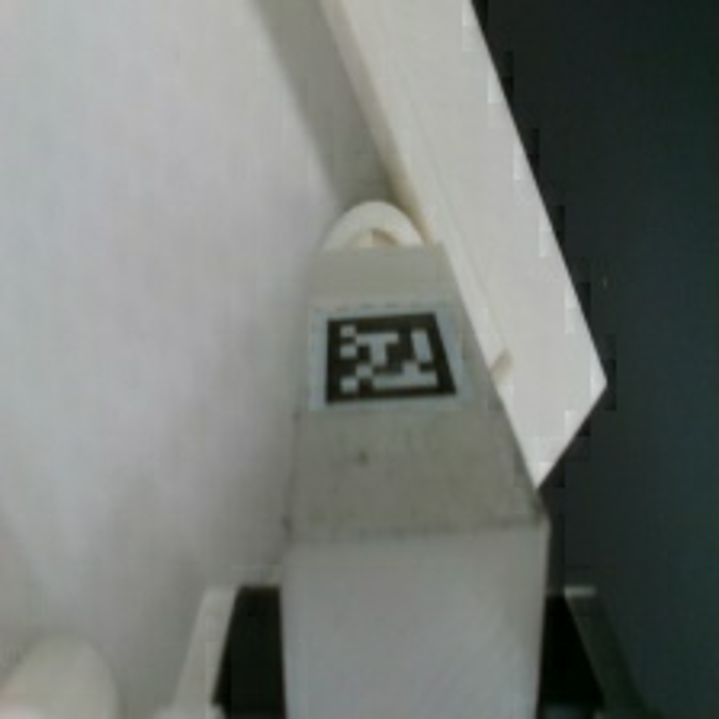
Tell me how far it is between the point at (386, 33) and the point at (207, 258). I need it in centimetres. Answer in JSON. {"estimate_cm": 6.3}
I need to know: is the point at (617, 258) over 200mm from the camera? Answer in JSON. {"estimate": false}
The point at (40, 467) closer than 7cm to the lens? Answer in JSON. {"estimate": false}
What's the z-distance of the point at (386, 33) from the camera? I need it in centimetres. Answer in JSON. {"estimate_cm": 12.6}
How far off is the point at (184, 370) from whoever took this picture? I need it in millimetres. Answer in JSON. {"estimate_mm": 149}
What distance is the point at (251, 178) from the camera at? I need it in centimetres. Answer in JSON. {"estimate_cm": 14.9}
